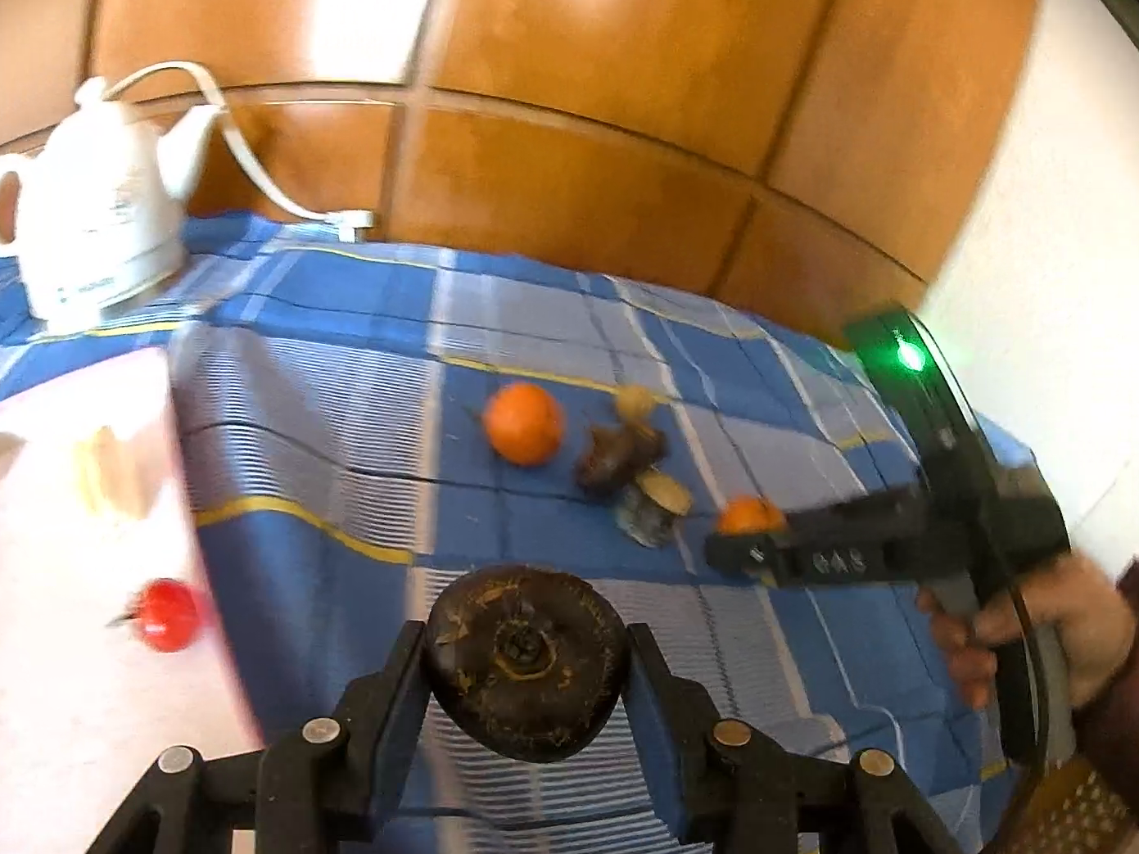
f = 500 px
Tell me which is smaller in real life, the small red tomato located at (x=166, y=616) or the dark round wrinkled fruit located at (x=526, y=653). The small red tomato
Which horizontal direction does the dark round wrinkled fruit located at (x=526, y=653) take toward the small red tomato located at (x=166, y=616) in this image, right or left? Left
